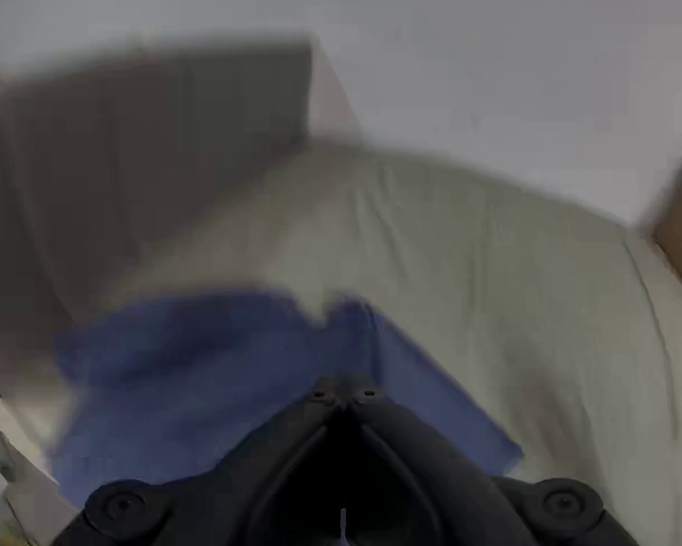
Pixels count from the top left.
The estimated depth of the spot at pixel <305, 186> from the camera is 72 centimetres.
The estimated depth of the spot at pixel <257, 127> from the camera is 74 centimetres.
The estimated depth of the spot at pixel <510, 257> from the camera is 60 centimetres.
